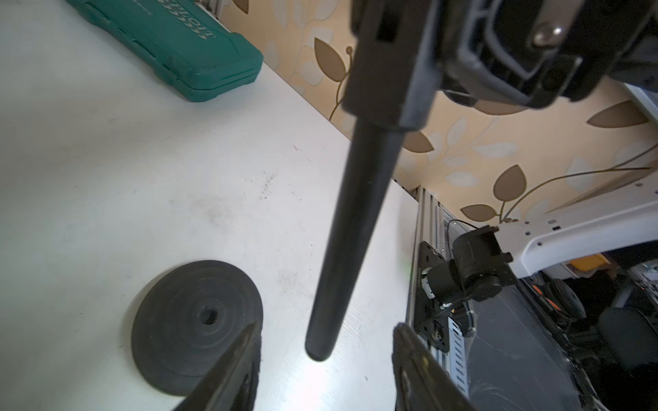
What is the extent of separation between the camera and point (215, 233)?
28.0 centimetres

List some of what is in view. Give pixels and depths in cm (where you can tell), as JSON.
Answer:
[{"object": "green tool case", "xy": [170, 43], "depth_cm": 33.2}, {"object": "black pole", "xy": [353, 221]}]

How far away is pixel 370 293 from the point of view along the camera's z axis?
361 millimetres

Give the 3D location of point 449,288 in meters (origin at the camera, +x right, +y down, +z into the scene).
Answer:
(0.208, 0.135, 0.395)

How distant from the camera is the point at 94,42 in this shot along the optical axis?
0.327m

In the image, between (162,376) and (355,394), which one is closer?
(162,376)

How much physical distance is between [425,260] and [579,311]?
578 mm

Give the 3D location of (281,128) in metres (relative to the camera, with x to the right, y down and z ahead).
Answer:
(-0.093, -0.143, 0.455)

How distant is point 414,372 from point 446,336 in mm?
393

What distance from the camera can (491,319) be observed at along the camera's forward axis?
0.499 m

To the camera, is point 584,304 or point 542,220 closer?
point 542,220

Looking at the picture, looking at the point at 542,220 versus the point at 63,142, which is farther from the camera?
the point at 542,220

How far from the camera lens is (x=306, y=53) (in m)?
0.593

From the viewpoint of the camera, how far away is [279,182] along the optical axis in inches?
14.92

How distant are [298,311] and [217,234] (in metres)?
0.134

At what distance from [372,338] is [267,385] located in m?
0.151

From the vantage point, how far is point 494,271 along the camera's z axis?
1.120 ft

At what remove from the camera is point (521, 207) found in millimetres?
614
